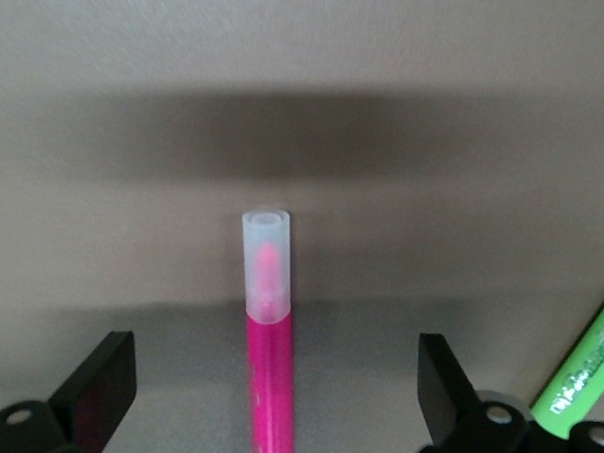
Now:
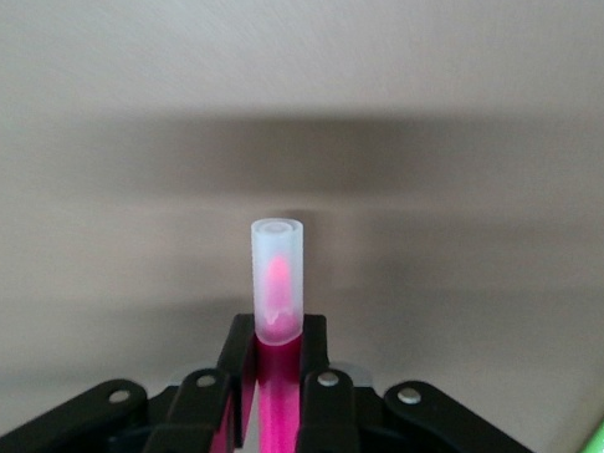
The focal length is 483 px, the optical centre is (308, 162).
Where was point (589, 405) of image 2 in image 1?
[542, 356]
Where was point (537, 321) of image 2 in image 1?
[488, 266]
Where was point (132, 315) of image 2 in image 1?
[27, 261]
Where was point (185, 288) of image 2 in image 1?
[88, 229]
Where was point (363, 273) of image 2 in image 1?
[293, 211]
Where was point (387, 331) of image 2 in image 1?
[321, 278]
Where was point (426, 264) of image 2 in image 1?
[365, 201]
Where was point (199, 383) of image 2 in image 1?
on the gripper
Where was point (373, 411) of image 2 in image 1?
on the gripper
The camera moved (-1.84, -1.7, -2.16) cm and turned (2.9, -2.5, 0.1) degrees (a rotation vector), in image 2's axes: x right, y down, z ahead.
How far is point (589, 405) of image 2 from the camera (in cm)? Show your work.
Match in image 1: (542, 356)
Lens distortion: small
Without the rotation = (542, 356) rotated by (-2.9, 2.5, -0.1) degrees = (575, 389)
Disparity in y = 389 - 405 = -16 px
Pixels from centre = 389 - 162 = 227 px
Depth = (focal length * move down - pixels from centre * move ahead) / disparity = (483 * (-1.7) - 227 * (-2.16)) / (-16) = (-821.1 - (-490.32)) / (-16) = -330.78 / (-16) = 20.7 cm
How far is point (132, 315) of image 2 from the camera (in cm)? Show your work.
Match in image 1: (27, 261)
Lens distortion: small
Without the rotation = (27, 261) rotated by (-2.9, 2.5, -0.1) degrees = (52, 285)
Disparity in x = 52 - 132 = -80 px
Pixels from centre = 52 - 308 = -256 px
Depth = (focal length * move right - pixels from centre * move ahead) / disparity = (483 * (-1.84) - (-256) * (-2.16)) / (-80) = (-888.72 - 552.96) / (-80) = -1441.68 / (-80) = 18.0 cm
